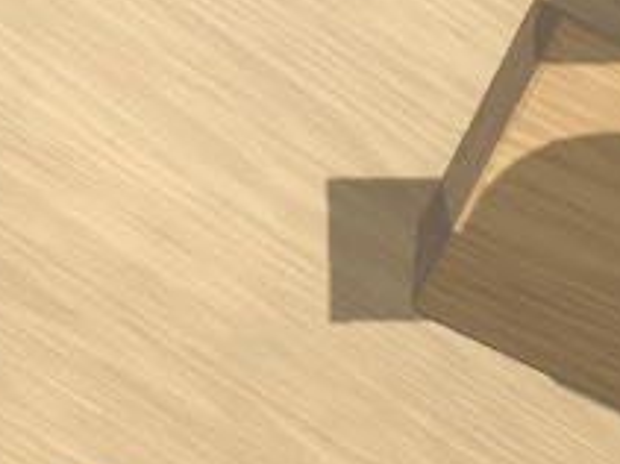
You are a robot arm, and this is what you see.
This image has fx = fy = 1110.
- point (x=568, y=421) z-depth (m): 0.228
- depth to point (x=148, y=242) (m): 0.228
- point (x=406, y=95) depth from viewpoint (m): 0.214
